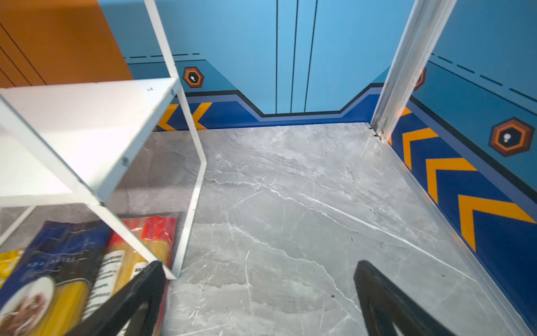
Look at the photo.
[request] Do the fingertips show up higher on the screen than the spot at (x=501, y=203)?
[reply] No.
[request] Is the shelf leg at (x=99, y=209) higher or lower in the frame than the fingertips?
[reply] In the frame, the shelf leg at (x=99, y=209) appears higher than the fingertips.
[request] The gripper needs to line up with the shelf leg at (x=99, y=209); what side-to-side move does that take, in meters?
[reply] Estimate: 0.121m left.
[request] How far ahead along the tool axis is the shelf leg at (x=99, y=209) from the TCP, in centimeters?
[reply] 4.6cm from the fingertips.
